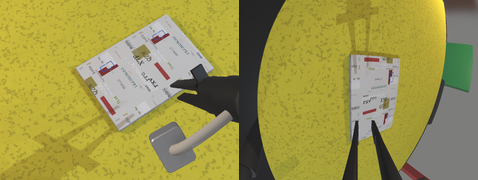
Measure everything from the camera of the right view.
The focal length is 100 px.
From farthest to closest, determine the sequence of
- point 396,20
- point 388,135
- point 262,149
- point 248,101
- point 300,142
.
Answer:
point 262,149 → point 248,101 → point 388,135 → point 396,20 → point 300,142

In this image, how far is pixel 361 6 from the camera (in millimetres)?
196

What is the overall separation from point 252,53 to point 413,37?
136.7 cm

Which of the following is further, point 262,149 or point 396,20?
point 262,149

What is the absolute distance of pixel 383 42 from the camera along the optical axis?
0.835ft

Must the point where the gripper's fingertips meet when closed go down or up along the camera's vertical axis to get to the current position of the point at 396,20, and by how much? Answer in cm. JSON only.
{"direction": "up", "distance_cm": 27.9}

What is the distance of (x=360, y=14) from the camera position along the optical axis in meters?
0.202

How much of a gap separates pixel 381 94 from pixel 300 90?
0.677 ft

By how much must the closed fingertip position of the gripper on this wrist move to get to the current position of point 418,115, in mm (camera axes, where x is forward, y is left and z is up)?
(323, -318, -82)

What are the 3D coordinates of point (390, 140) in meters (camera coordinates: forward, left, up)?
(0.403, -0.142, -0.226)

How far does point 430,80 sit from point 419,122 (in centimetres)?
26.4

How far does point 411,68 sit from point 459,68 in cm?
163.8

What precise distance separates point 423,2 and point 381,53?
0.454 metres

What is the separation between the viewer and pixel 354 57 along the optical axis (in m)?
0.214

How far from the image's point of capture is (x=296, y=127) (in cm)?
19.5

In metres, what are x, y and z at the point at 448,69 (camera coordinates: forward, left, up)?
(1.232, -1.535, 0.345)

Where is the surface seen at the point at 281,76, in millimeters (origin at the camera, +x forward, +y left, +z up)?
(157, 149, 26)

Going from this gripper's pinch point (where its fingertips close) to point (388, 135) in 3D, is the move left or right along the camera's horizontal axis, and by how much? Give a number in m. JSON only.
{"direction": "right", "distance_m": 0.113}

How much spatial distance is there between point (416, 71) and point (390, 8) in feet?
0.856

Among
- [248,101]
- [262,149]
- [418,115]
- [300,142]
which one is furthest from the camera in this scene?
[262,149]

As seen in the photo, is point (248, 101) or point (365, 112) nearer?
point (365, 112)

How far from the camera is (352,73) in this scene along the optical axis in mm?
222

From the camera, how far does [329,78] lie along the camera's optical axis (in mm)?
209

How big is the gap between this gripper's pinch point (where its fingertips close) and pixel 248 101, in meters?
1.362

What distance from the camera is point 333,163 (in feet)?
0.909

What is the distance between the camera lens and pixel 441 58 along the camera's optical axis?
0.529m
